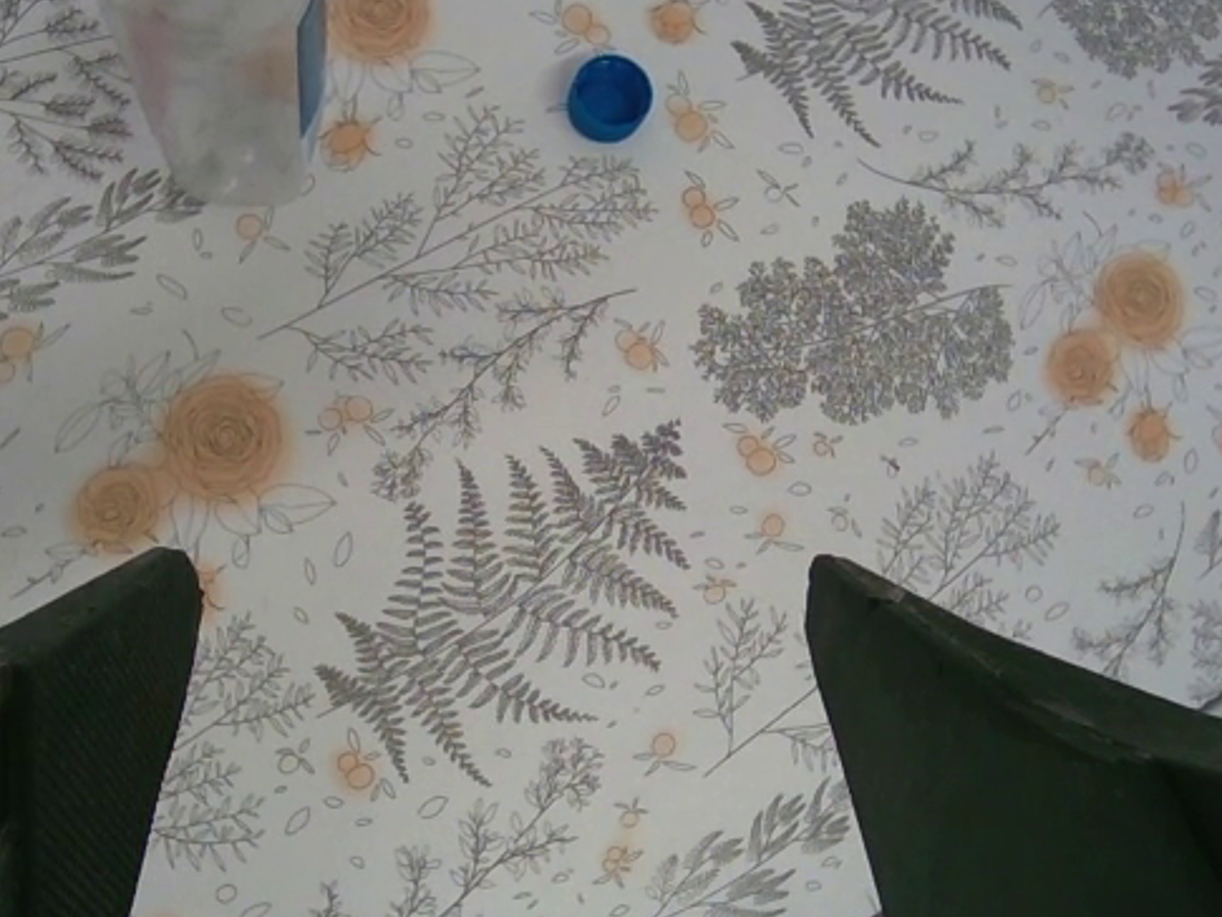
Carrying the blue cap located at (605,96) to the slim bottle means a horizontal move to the left in the frame.
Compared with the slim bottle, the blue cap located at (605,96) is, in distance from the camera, farther.
